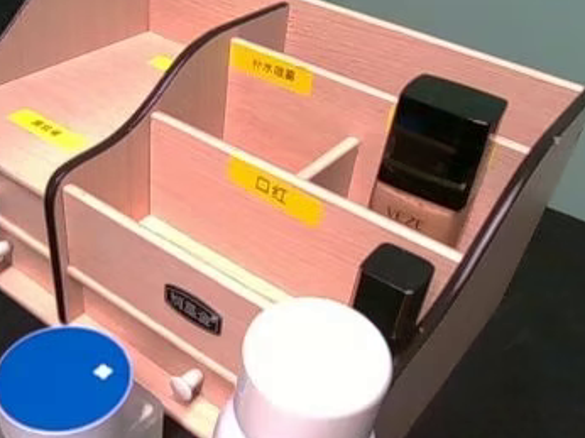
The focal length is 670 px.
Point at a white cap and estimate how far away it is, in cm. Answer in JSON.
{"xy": [313, 383], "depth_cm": 15.2}
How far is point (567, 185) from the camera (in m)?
0.465
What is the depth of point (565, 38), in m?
0.422
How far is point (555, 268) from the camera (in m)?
0.409
